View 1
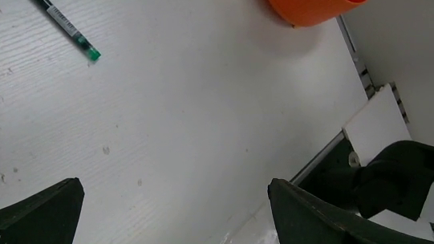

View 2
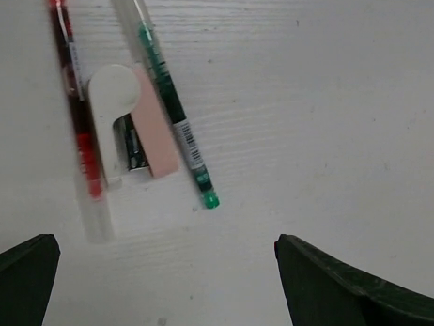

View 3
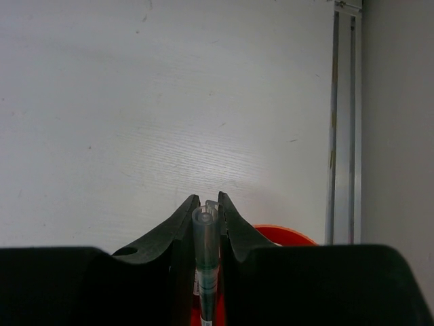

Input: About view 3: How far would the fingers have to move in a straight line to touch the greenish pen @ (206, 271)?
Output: Looks like 4.0 centimeters.
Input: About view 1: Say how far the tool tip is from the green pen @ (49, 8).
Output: It's 22.3 centimeters.
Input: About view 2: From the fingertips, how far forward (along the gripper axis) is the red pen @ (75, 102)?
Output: About 8.5 centimeters.
